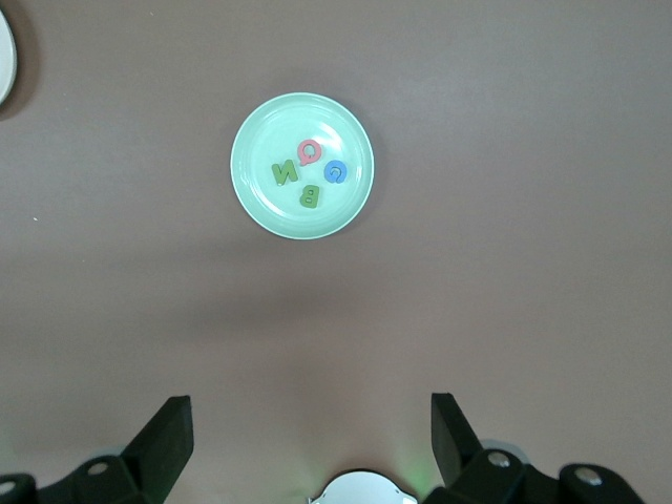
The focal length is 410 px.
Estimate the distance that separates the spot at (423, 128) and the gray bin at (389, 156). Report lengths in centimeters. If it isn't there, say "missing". missing
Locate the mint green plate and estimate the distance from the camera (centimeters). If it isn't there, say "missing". (256, 198), 58.5 centimetres
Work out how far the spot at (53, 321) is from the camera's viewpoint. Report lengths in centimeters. 66.1 centimetres
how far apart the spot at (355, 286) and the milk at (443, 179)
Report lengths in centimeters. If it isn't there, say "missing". missing
